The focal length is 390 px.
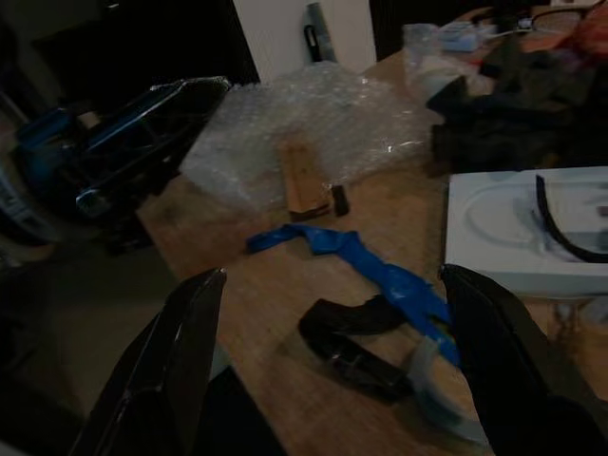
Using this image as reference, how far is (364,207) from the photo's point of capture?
34.1cm

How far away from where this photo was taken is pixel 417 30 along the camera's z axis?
0.351 metres

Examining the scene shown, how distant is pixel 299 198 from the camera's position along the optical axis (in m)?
0.343

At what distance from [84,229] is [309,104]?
0.229 metres

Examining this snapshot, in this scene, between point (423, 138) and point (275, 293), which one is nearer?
point (275, 293)

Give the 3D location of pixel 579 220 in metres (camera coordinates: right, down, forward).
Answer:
(0.175, -0.001, 0.244)

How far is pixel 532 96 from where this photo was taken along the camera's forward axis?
0.291m

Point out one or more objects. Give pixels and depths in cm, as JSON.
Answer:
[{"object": "blue tape strip", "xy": [370, 270], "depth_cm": 28.1}]

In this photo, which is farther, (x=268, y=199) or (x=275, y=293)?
(x=268, y=199)

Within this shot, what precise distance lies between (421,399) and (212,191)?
25.1 centimetres

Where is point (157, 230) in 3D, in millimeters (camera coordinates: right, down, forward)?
(-154, 8, 402)

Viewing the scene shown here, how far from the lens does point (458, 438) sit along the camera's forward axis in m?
0.187

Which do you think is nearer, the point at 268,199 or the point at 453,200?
the point at 453,200

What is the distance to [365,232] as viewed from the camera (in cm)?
31.8

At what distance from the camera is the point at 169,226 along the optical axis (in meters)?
0.400

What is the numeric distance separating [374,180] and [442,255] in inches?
4.46

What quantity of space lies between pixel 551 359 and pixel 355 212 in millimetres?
275

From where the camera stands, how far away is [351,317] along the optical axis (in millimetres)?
248
